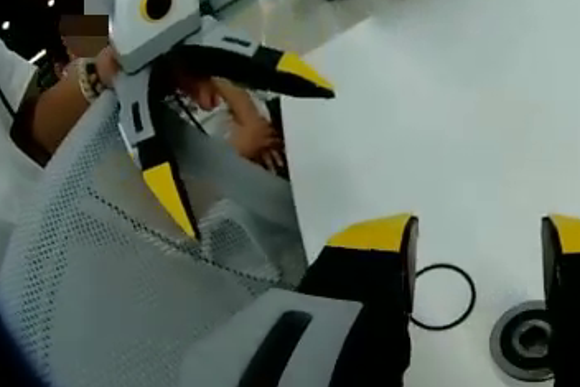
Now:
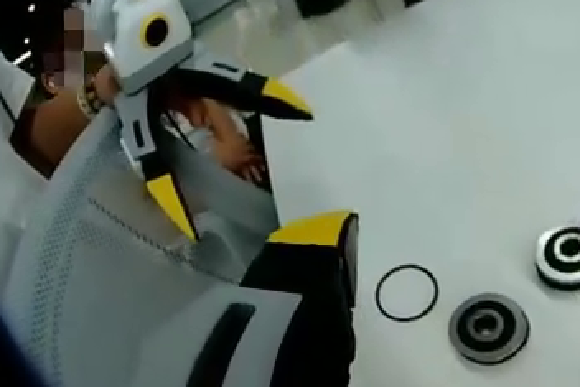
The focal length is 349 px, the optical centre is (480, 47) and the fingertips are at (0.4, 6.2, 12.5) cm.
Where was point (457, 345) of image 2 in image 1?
[498, 359]
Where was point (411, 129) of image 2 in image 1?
[440, 107]
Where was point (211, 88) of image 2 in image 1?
[222, 65]
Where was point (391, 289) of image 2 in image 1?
[421, 291]
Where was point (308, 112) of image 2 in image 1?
[330, 90]
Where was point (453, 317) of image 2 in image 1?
[496, 327]
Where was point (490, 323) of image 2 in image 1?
[538, 336]
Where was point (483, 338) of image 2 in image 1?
[530, 353]
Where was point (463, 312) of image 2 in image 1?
[507, 322]
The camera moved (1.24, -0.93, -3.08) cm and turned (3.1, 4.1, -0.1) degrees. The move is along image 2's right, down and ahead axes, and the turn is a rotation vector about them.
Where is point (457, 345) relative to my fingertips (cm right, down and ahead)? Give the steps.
In image 1: (498, 359)
Lens distortion: too large to triangulate
Depth by eye ≈ 13.1 cm
Right of the camera ≈ -1.2 cm
Down from the camera ≈ 15.4 cm
Offset = (right, down, depth) - fingertips = (-1.2, 15.4, 13.1) - (0.4, 6.2, 12.5) = (-1.6, 9.2, 0.6) cm
Between the fingers? no
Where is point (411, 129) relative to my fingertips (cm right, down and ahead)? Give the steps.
In image 1: (440, 107)
Lens distortion: small
Corrected for the turn = (440, 107) rotated by (-3.1, -4.1, 0.1) degrees = (414, 127)
Shift in x = 414 - 411 = 3 px, too small to triangulate
Depth by eye ≈ 33.1 cm
Right of the camera ≈ -6.8 cm
Down from the camera ≈ 8.1 cm
Offset = (right, down, depth) - fingertips = (-6.8, 8.1, 33.1) - (0.4, 6.2, 12.5) = (-7.2, 1.9, 20.6) cm
Between the fingers? no
